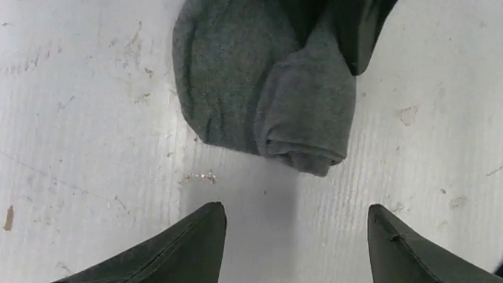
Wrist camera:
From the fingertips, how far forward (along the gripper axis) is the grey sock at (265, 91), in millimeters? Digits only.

72

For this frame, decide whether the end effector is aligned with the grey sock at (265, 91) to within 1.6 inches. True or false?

true

